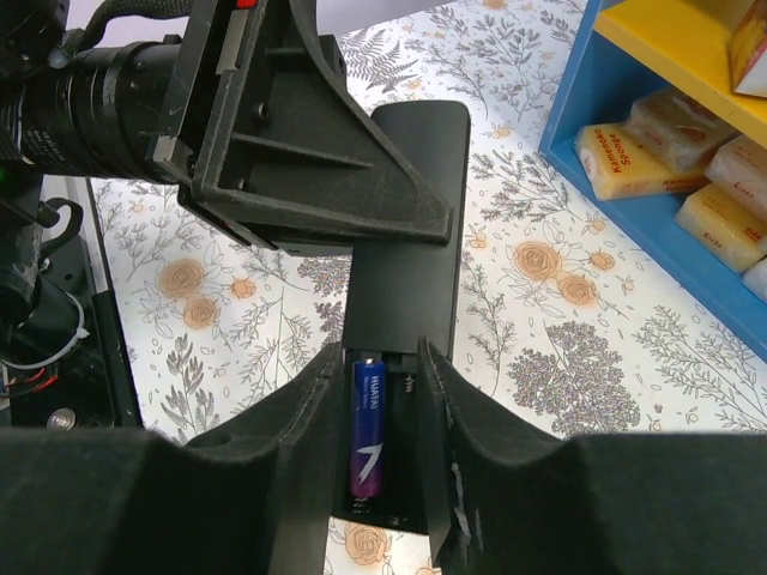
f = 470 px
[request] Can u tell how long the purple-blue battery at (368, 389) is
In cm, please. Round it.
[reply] 4 cm.
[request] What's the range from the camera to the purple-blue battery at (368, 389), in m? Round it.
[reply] 0.15 m.
